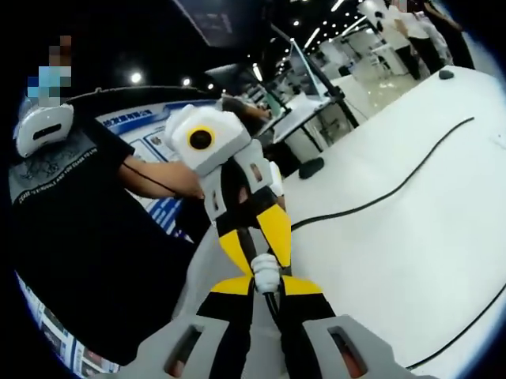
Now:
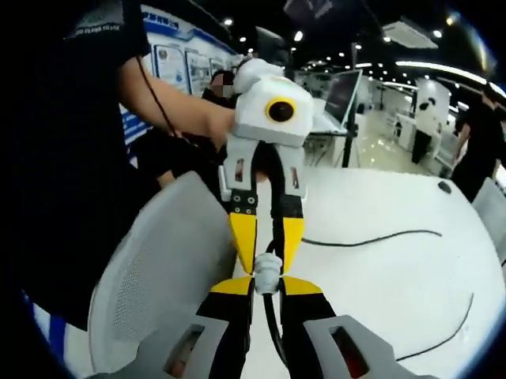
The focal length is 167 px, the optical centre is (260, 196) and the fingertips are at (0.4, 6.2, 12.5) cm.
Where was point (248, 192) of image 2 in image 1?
[225, 213]
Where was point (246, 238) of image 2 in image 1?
[235, 252]
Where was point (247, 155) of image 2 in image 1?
[216, 184]
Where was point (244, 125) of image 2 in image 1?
[197, 165]
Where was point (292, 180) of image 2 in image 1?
[255, 176]
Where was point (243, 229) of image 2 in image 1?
[231, 245]
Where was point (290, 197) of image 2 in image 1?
[257, 193]
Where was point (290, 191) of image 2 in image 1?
[256, 188]
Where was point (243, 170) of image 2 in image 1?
[217, 199]
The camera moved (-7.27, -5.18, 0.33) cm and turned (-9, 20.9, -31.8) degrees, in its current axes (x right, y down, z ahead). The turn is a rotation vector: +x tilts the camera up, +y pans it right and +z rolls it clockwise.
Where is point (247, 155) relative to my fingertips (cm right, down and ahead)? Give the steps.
In image 1: (216, 184)
Lens distortion: small
Corrected for the turn = (216, 184) rotated by (9, -20.9, 31.8) degrees = (166, 108)
Disparity in x = 166 - 247 = -81 px
Pixels from centre = 166 - 260 = -94 px
Depth = (focal length · move right - pixels from centre · move ahead) / disparity = (167 · (-7.27) - (-94) · 0.33) / (-81) = (-1214.09 - (-31.02)) / (-81) = -1183.07 / (-81) = 14.6 cm
Right of the camera = (x - centre x) · depth / focal length = (247 - 260) · 14.6 / 167 = -1.1 cm
Down from the camera = (y - centre y) · depth / focal length = (155 - 196) · 14.6 / 167 = -3.6 cm
Offset = (right, down, depth) - fingertips = (-1.1, -3.6, 14.6) - (0.4, 6.2, 12.5) = (-1.5, -9.8, 2.1) cm
Between the fingers? no
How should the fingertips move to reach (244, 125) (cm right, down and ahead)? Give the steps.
In image 1: (197, 165)
Lens distortion: small
Corrected for the turn = (197, 165) rotated by (9, -20.9, 31.8) degrees = (154, 70)
Disparity in x = 154 - 244 = -90 px
Pixels from centre = 154 - 260 = -106 px
Depth = (focal length · move right - pixels from centre · move ahead) / disparity = (167 · (-7.27) - (-106) · 0.33) / (-90) = (-1214.09 - (-34.98)) / (-90) = -1179.11 / (-90) = 13.1 cm
Right of the camera ≈ -1.3 cm
Down from the camera ≈ -6.0 cm
Offset = (right, down, depth) - fingertips = (-1.3, -6.0, 13.1) - (0.4, 6.2, 12.5) = (-1.7, -12.2, 0.6) cm
Between the fingers? no
